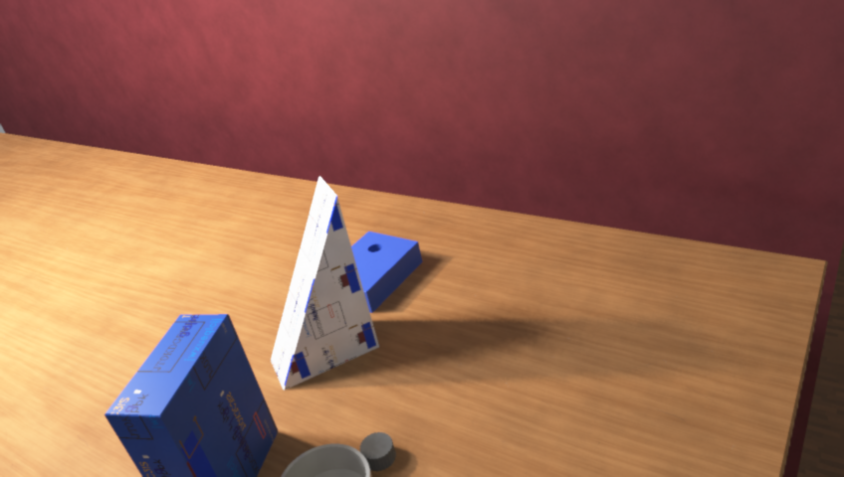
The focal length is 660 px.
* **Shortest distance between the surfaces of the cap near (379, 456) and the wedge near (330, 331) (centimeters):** 11.3
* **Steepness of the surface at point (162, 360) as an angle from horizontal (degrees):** 0
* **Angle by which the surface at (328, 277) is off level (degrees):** 90
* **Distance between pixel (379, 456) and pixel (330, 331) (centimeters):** 14.2
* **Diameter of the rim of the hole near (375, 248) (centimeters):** 1.7
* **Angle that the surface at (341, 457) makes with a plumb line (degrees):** 4
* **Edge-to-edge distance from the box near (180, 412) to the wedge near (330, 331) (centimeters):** 4.9
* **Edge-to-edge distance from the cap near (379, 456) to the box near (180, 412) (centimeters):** 8.7
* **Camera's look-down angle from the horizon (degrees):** 32
